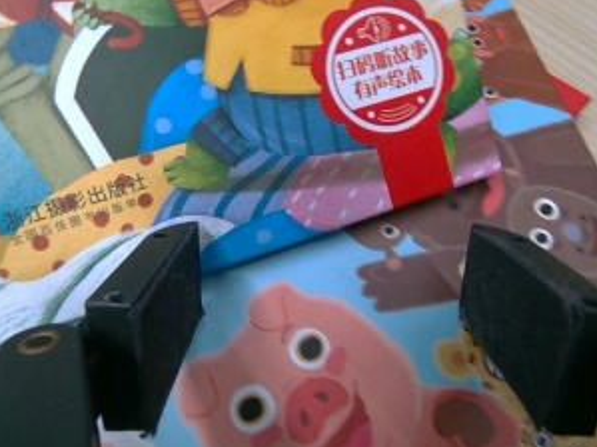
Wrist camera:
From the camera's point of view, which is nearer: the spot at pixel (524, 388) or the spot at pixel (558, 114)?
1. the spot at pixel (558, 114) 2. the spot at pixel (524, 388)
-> 2
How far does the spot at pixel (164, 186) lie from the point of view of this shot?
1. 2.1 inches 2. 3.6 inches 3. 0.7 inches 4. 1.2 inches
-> 2
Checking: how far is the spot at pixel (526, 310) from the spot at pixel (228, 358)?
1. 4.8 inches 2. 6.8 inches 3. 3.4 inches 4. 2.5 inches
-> 4
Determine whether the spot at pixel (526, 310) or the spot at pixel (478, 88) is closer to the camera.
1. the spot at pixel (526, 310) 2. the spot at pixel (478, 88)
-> 1
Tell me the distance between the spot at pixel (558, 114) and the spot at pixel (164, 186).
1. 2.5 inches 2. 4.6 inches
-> 2
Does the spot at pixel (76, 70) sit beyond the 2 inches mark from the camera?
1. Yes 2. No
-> 1
